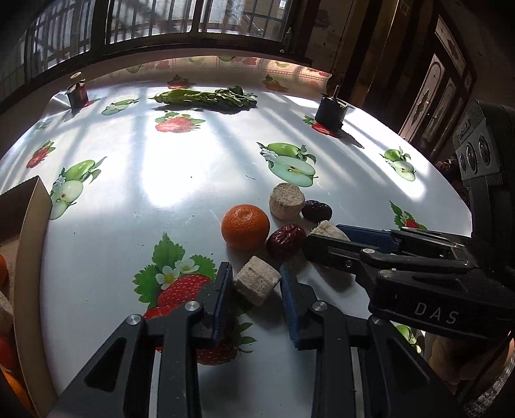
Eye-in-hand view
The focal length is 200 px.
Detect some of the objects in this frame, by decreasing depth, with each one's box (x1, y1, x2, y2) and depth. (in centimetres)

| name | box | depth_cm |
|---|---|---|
| black cylindrical container | [315, 95, 348, 131] | 31.3 |
| green leafy vegetable | [151, 86, 257, 111] | 29.2 |
| dried red date | [302, 200, 332, 223] | 15.7 |
| green leafy vegetable | [152, 232, 185, 270] | 12.3 |
| green leafy vegetable | [133, 265, 160, 309] | 10.5 |

